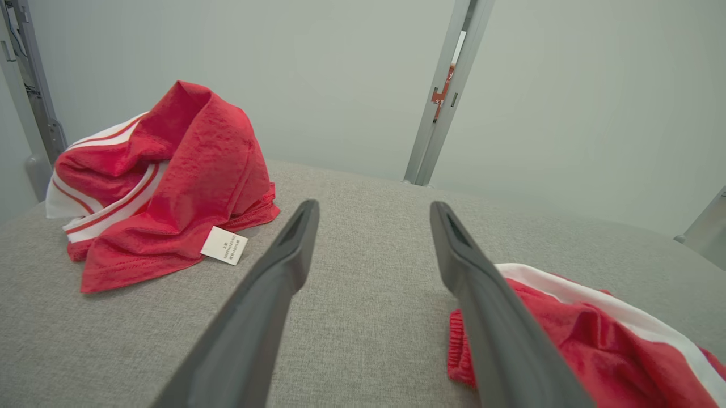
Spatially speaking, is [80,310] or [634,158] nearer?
[80,310]

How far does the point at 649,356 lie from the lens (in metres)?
0.17

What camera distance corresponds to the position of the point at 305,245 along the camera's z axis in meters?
0.09

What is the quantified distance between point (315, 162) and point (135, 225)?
0.56 m

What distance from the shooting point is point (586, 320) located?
7.73 inches

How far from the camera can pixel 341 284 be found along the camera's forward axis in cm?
25.0

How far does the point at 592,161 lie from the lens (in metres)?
0.76

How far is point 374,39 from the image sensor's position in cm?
61.7

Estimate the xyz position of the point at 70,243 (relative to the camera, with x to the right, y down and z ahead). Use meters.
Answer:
(-0.248, 0.041, 0.223)

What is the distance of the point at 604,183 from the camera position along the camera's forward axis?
793mm

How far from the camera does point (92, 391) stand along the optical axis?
0.497ft

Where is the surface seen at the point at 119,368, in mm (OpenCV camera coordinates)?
(-152, 108, 164)

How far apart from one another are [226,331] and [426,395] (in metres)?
0.18

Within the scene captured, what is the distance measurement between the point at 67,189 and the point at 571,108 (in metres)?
0.93

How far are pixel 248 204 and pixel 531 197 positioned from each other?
818 millimetres

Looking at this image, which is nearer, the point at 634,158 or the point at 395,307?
the point at 395,307

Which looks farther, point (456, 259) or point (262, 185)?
point (262, 185)

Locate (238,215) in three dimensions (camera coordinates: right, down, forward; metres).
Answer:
(-0.124, 0.020, 0.277)

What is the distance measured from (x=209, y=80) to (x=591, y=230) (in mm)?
850

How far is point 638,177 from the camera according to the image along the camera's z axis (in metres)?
0.78

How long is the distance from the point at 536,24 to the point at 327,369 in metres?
0.77

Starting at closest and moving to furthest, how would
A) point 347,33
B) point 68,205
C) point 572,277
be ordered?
point 68,205
point 572,277
point 347,33

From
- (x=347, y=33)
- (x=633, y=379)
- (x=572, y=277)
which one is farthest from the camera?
(x=347, y=33)
